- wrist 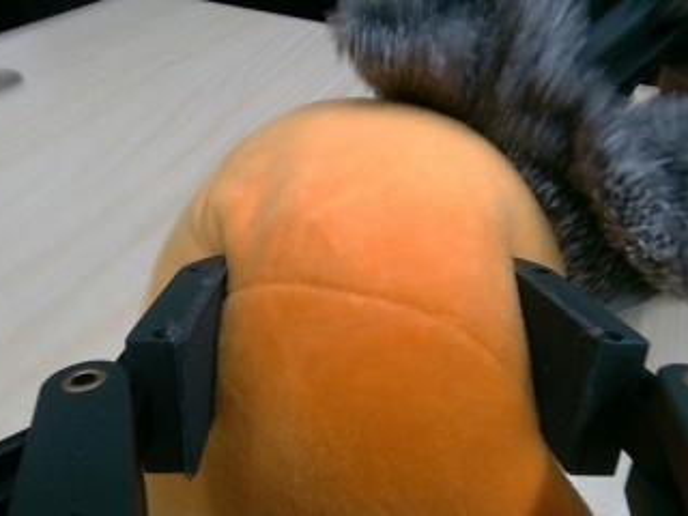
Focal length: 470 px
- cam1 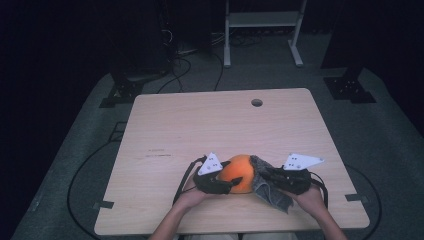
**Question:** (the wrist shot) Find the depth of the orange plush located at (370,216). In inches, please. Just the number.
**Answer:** 3.2

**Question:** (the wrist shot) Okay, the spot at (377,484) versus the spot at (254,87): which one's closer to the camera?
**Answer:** spot at (377,484)

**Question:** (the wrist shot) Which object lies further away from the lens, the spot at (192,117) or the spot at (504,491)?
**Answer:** spot at (192,117)

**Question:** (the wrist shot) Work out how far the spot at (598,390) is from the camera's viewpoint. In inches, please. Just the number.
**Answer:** 2.8

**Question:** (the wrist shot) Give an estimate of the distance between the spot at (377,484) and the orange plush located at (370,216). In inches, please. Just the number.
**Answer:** 1.7

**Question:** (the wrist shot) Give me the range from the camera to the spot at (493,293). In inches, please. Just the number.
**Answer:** 3.2

